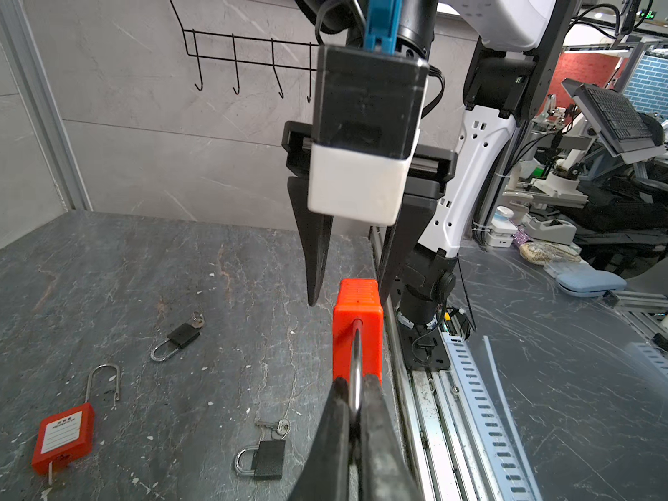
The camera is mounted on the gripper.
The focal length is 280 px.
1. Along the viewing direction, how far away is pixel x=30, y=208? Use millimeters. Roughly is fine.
633
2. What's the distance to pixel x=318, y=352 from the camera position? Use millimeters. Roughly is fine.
438
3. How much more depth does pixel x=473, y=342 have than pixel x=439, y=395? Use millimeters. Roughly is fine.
79
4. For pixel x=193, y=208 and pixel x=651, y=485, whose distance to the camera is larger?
pixel x=193, y=208
